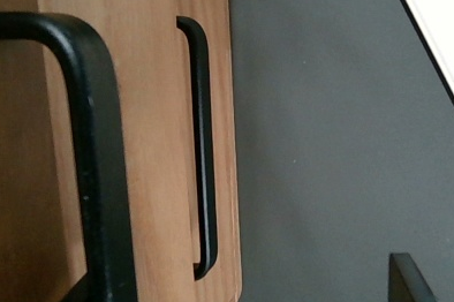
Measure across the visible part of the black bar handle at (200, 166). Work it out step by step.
Real size ≈ 15.8 cm
Endpoints: (191, 19), (208, 270)
Size in pixels = √((208 − 191)² + (270 − 19)²) = 252 px
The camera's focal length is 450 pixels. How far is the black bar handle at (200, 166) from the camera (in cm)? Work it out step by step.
Depth = focal length × real size / size in pixels = 450 × 15.8 / 252 = 28.2 cm
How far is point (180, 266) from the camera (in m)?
0.216
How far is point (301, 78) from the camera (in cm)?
38.3
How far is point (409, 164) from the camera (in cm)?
37.0
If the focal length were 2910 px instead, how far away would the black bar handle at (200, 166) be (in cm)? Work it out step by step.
Depth = focal length × real size / size in pixels = 2910 × 15.8 / 252 = 182.5 cm
